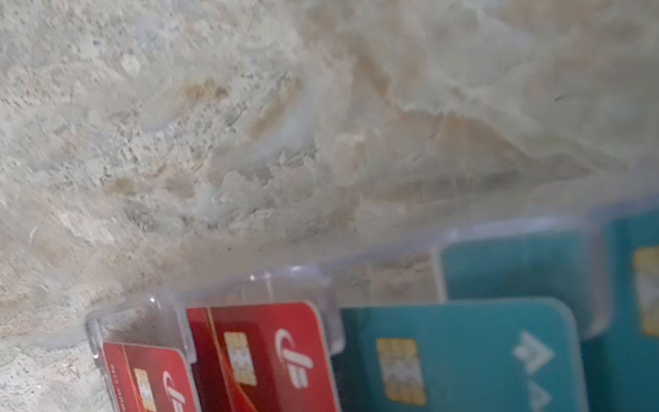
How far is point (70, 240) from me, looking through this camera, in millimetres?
148 millimetres

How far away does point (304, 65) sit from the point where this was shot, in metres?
0.166 metres

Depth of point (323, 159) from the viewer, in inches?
6.6 inches

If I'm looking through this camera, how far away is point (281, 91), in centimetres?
16.5 centimetres

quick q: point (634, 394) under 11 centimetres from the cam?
Yes

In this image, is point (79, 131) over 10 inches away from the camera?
No

